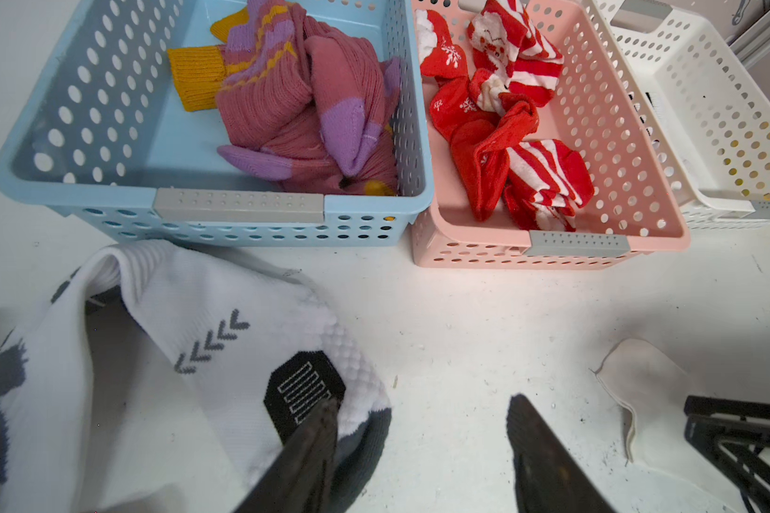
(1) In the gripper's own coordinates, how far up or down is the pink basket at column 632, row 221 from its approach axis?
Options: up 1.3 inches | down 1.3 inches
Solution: down 1.3 inches
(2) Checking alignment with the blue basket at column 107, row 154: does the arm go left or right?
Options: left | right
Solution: left
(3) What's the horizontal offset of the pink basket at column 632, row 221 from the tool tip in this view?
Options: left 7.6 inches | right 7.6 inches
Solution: right 7.6 inches
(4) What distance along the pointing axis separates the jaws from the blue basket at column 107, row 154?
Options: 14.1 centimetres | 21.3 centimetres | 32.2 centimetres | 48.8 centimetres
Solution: 14.1 centimetres
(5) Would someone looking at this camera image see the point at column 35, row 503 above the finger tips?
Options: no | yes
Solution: no
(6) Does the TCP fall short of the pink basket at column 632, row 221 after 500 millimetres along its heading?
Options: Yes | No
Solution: No
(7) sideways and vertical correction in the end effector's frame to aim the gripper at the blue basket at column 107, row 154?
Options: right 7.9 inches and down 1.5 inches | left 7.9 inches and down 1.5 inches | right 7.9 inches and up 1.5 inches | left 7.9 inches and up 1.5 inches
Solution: left 7.9 inches and up 1.5 inches
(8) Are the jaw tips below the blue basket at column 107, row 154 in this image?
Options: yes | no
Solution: yes
